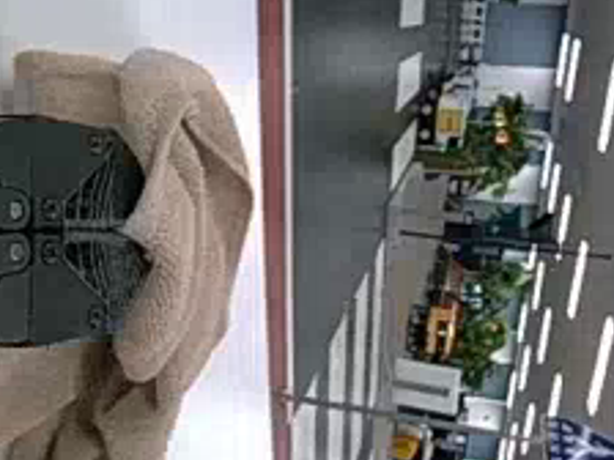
Prompt: Please compute the straight-line distance between pixel column 275, row 193 and the triangular road sign at column 579, row 447. (in meters) Use a full sentence.
Response: Between pixel column 275, row 193 and the triangular road sign at column 579, row 447, the distance is 2.14 meters.

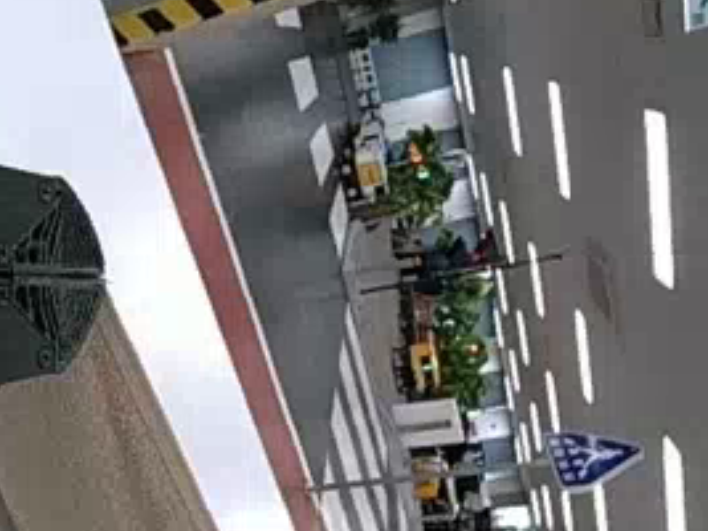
Prompt: Please compute the straight-line distance between pixel column 399, row 38 and pixel column 547, row 118. (in meters) Use a full sentence.
Response: Between pixel column 399, row 38 and pixel column 547, row 118, the distance is 6.02 meters.

